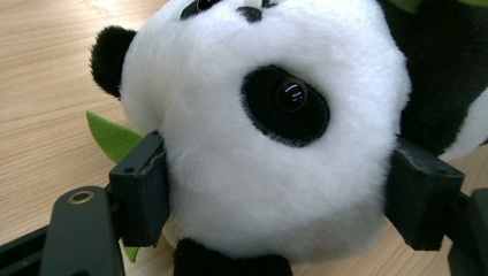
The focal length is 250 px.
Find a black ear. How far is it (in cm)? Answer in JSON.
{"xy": [114, 38], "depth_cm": 9.9}
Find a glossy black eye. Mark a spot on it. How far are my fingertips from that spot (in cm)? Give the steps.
Where the fingertips would meet: at (266, 152), depth ≈ 11.2 cm
Glossy black eye: at (286, 106), depth ≈ 7.2 cm
Ahead = object depth - fingertip depth = 7.2 - 11.2 = -4.0 cm
Right of the fingertips ≈ 0.2 cm
Down from the fingertips ≈ -1.6 cm
Straight-line distance = √(ahead² + right² + down²) = √((-4.0)² + 0.2² + (-1.6)²) = 4.3 cm
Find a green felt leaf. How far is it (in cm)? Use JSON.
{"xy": [115, 138], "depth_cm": 12.4}
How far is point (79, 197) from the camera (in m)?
0.067
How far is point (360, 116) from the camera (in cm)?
7.0
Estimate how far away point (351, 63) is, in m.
0.070
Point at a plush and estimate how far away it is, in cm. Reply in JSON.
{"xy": [269, 83], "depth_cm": 7.2}
